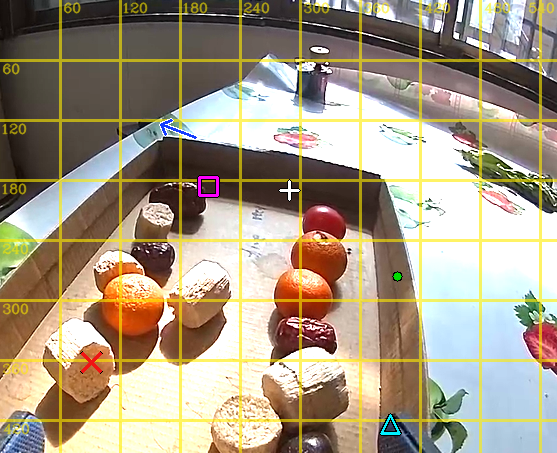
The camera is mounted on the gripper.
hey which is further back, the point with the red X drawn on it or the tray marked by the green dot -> tray marked by the green dot
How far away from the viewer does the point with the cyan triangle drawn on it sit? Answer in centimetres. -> 9.9
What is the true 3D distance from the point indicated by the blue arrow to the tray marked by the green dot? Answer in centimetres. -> 30.6
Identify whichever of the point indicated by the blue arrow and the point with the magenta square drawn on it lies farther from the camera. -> point indicated by the blue arrow
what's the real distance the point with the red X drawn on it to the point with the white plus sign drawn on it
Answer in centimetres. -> 23.3
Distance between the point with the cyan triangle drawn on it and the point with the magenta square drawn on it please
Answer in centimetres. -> 27.6
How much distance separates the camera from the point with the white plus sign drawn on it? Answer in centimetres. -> 34.7
